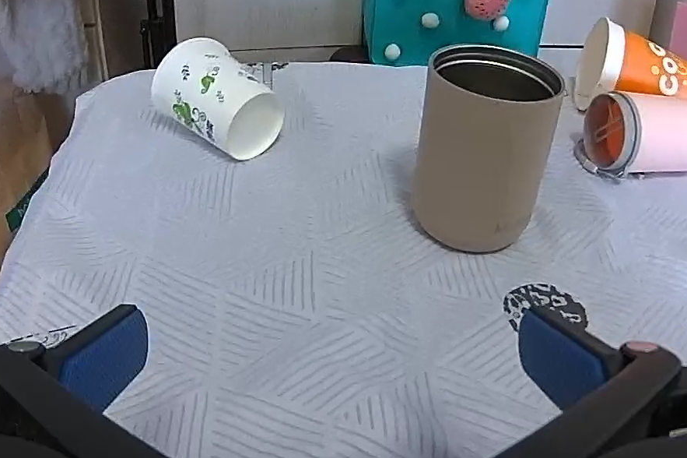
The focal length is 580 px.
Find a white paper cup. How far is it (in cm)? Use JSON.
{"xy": [217, 100], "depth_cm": 38.3}
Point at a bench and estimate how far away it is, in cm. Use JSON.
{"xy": [289, 285], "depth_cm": 30.6}
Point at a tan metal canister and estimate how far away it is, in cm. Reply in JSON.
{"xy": [489, 147], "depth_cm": 29.2}
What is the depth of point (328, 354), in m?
0.27
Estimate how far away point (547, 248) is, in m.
0.34
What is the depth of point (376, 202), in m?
0.37
